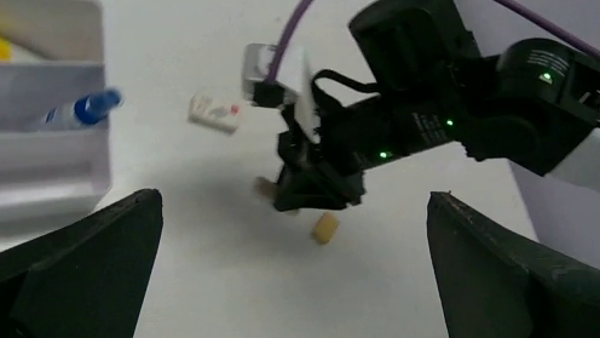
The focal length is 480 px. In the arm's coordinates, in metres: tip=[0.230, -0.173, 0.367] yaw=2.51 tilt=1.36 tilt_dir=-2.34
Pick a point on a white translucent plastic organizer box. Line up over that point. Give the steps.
White translucent plastic organizer box: pixel (34, 167)
Spot straight below the gripper: (88, 307)
Gap right in the picture ≈ -0.070 m
Gap up in the picture ≈ 0.117 m
Picture right, in the arm's axes = (cos(yaw), sin(yaw)) = (cos(2.51), sin(2.51)) = (-0.807, 0.590)
Picture up, in the arm's axes = (-sin(yaw), cos(yaw)) = (-0.590, -0.807)
Move = gap right × picture right + gap up × picture up = -0.070 × (-0.807, 0.590) + 0.117 × (-0.590, -0.807) = (-0.013, -0.136) m
Target = tip + move = (0.230, -0.173) + (-0.013, -0.136) = (0.217, -0.309) m
Distance to move = √((-0.013)² + (-0.136)²) = 0.137 m
Already lined up (within 0.02 m)? 0.137 ≥ 0.02, so no
